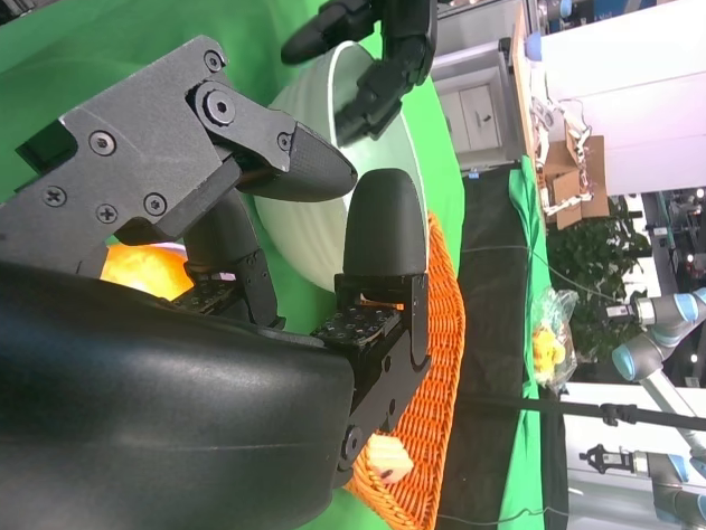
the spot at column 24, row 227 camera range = 72mm.
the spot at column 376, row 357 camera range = 129mm.
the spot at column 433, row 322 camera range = 542mm.
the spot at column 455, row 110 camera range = 2170mm.
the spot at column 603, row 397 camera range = 1803mm.
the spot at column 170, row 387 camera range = 69mm.
